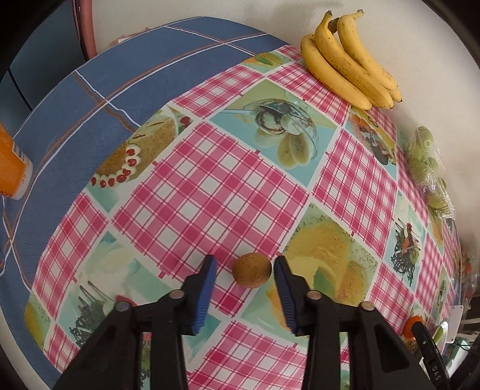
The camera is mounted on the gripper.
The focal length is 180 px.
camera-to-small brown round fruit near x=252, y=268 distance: 4.5 in
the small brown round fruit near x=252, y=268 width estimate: 1.0 in
